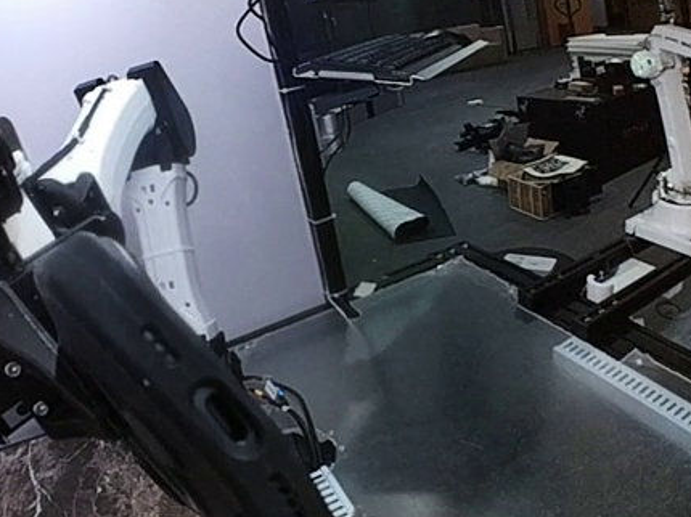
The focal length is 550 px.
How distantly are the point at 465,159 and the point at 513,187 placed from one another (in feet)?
3.465

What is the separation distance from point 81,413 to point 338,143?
0.674 meters

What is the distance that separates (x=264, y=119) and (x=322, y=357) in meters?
0.349

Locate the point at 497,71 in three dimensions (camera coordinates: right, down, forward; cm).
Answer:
(191.9, -230.0, 643.2)

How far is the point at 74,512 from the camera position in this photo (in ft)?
1.785

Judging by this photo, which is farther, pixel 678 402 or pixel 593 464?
pixel 678 402

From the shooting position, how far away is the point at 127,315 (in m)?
0.074

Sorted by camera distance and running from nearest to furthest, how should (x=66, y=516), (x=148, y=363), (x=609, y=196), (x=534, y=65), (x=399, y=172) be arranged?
1. (x=148, y=363)
2. (x=66, y=516)
3. (x=609, y=196)
4. (x=399, y=172)
5. (x=534, y=65)

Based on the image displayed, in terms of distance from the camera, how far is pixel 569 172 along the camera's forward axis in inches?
116.48

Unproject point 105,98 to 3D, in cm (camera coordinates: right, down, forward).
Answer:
(-22.4, -15.1, 46.9)

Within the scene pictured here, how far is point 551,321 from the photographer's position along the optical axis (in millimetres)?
743

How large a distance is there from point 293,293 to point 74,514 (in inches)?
18.64

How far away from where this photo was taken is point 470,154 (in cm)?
426.5

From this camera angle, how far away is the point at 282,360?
77.9cm

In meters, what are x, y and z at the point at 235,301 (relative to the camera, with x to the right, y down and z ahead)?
(-0.170, 0.066, 0.841)

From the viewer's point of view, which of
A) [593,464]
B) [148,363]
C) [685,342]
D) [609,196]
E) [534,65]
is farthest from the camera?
[534,65]

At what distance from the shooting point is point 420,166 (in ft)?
13.951

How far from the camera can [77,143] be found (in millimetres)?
411

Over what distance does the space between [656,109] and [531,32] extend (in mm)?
2598

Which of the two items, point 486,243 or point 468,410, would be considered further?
point 486,243

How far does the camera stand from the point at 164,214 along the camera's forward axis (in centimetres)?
54.2

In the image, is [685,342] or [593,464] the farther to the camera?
[685,342]

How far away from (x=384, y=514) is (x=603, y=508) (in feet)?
0.695
